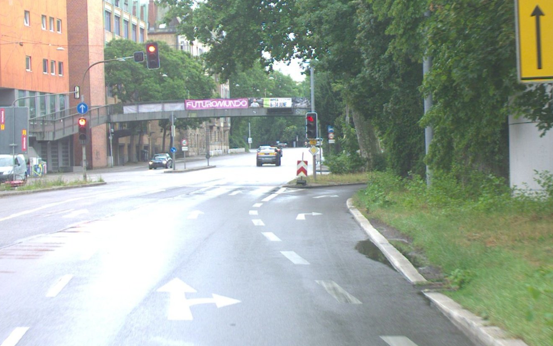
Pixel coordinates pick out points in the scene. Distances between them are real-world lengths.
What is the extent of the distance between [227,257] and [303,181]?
46.1 m

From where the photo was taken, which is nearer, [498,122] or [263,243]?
[263,243]

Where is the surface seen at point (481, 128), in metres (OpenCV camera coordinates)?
(5.31, -1.15, 37.44)

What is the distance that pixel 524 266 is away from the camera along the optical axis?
16737 millimetres

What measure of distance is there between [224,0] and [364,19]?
97.1ft

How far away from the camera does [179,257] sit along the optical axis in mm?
22330

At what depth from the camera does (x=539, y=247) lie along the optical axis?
1853 centimetres

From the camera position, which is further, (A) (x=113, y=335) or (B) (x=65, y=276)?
(B) (x=65, y=276)

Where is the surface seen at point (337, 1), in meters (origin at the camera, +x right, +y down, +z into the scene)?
(2.20, -6.10, 51.95)

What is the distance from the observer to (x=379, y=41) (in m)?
44.9

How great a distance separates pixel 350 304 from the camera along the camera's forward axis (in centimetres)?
1548

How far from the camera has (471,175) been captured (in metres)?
41.0

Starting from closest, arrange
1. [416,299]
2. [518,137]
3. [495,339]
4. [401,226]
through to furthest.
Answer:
[495,339], [416,299], [401,226], [518,137]

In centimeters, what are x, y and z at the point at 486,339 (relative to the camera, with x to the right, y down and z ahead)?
(185, 146, 1275)

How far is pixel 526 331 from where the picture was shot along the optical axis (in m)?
11.8

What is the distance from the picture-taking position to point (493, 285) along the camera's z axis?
634 inches

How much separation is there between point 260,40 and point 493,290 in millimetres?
63881

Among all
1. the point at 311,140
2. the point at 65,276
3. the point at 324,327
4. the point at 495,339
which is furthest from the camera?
the point at 311,140

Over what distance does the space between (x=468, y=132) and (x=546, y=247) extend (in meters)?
16.1

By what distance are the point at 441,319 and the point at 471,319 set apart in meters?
0.40

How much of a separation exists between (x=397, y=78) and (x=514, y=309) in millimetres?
31673

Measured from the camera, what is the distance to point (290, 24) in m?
77.4

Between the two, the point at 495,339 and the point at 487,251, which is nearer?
the point at 495,339
